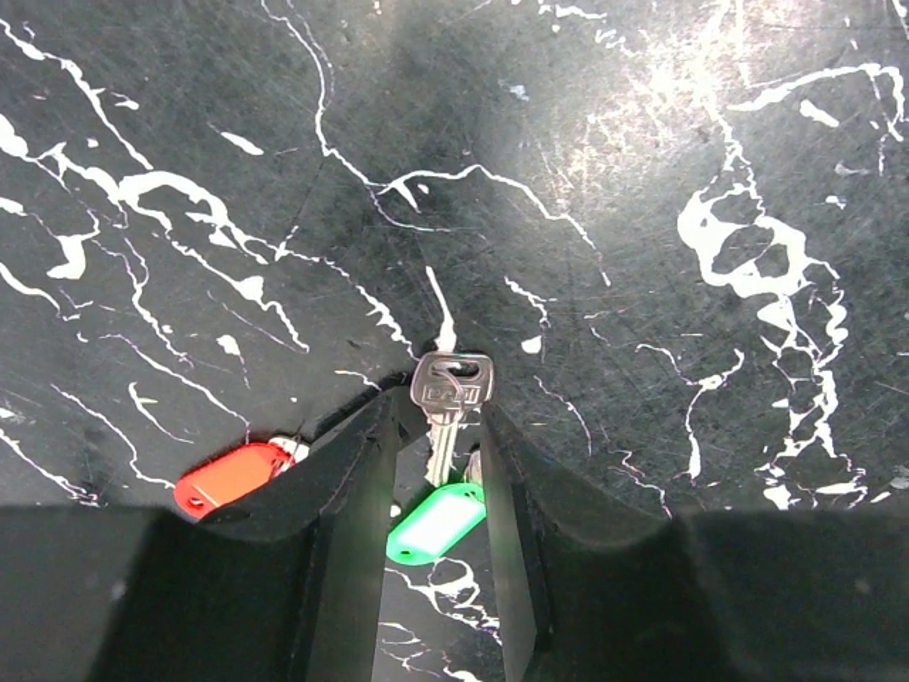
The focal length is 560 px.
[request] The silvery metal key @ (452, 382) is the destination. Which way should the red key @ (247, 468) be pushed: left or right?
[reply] right
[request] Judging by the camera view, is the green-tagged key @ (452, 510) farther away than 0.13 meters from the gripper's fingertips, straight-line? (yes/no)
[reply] no
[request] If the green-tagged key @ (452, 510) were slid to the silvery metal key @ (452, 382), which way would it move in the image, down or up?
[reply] up
